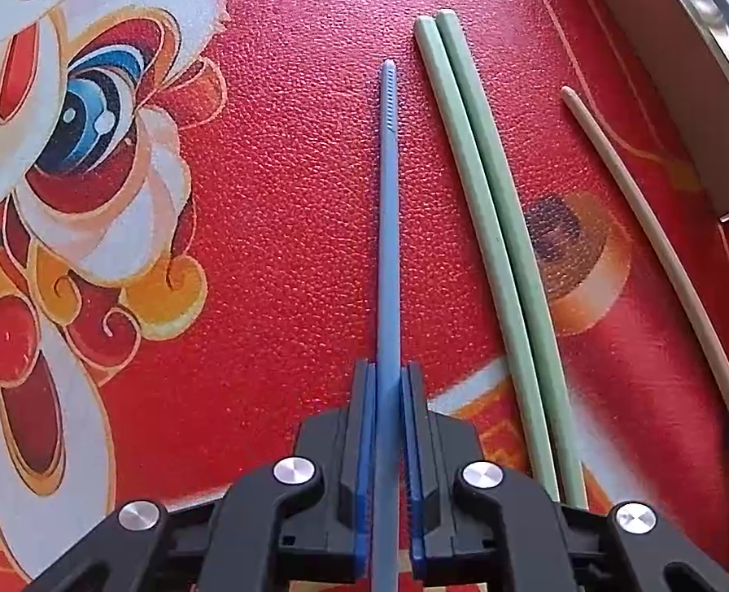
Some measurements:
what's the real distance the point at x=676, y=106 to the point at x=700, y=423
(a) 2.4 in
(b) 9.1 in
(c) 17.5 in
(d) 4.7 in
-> (d) 4.7 in
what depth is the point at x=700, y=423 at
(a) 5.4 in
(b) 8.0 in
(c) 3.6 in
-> (a) 5.4 in
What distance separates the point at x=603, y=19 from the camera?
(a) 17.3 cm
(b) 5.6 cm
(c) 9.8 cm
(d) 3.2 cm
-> (a) 17.3 cm
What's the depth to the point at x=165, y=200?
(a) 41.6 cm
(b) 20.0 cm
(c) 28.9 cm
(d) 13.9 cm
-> (d) 13.9 cm
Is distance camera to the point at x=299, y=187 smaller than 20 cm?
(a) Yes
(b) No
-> (a) Yes
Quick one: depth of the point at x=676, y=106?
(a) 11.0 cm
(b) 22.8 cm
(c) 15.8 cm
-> (c) 15.8 cm
